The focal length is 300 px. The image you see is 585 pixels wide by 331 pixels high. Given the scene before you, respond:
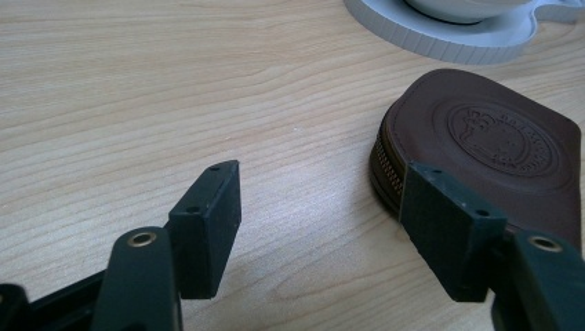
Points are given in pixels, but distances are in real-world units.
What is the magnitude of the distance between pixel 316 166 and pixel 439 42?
5.89 inches

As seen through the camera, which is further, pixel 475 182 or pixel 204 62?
pixel 204 62

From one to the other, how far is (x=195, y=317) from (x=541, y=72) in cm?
29.7

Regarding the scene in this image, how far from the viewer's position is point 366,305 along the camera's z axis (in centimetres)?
11.6

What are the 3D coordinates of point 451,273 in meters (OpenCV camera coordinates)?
(0.040, 0.027, 0.075)

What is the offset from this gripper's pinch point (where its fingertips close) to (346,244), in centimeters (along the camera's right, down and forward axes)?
(1.4, 2.7, 1.6)

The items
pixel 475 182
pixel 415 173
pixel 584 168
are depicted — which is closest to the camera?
pixel 415 173

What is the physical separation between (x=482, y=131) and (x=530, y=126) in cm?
2.9

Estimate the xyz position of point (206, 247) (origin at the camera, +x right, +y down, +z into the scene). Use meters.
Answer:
(-0.020, 0.019, 0.070)

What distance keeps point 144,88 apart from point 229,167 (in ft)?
0.36

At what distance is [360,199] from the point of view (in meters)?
0.14

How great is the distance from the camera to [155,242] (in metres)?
0.06

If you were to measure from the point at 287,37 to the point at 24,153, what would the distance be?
172 millimetres

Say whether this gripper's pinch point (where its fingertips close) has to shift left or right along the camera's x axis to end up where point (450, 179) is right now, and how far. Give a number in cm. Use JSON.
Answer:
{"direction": "right", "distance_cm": 3.5}

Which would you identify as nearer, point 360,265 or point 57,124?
point 360,265

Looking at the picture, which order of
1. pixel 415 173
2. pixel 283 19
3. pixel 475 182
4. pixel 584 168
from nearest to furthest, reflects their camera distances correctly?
pixel 415 173
pixel 475 182
pixel 584 168
pixel 283 19

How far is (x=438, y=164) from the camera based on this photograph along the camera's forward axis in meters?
0.12

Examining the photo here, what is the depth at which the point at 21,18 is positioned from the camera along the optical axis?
0.638ft

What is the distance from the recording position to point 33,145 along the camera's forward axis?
0.458 feet

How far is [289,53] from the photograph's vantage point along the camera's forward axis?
21.0cm

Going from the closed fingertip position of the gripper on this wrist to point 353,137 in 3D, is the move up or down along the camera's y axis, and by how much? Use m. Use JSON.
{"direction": "up", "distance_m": 0.024}

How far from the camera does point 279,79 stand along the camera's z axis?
191mm

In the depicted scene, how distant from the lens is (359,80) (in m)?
0.20

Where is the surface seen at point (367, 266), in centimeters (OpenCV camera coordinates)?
(3.1, 4.2, 12.5)

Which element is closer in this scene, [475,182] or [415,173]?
[415,173]

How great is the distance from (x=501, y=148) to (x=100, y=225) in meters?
0.18

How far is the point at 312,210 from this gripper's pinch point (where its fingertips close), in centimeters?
2.8
